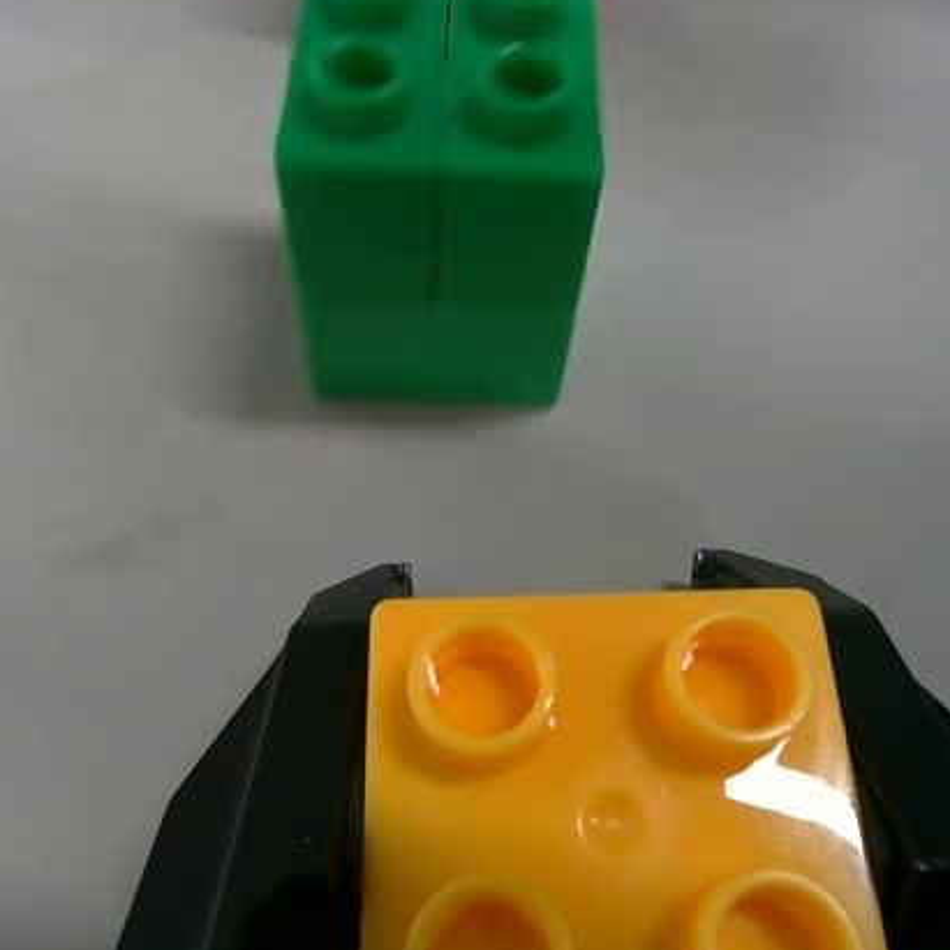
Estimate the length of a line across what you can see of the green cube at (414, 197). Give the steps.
Physical span ≈ 3.2 cm
Edges: (280, 197), (599, 197)
Apparent span = 599 − 280 = 319 px
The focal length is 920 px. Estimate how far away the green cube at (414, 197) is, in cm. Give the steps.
Depth = focal length × physical span / apparent span = 920 × 3.2 / 319 = 9.2 cm
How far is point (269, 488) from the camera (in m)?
0.115
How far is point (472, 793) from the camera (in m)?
0.063
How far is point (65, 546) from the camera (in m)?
0.112
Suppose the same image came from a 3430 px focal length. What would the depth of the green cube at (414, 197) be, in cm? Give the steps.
Depth = focal length × physical span / apparent span = 3430 × 3.2 / 319 = 34.4 cm
